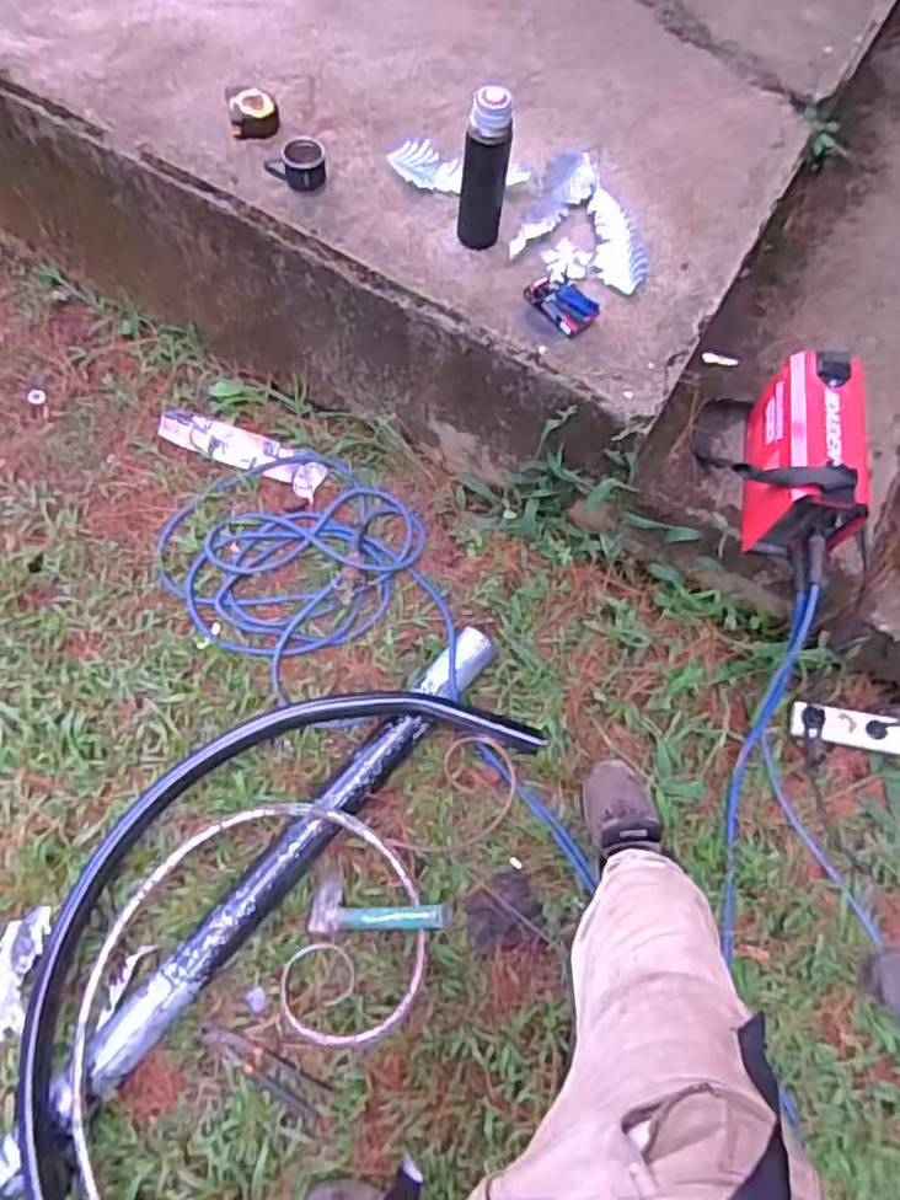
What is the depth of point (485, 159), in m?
1.061
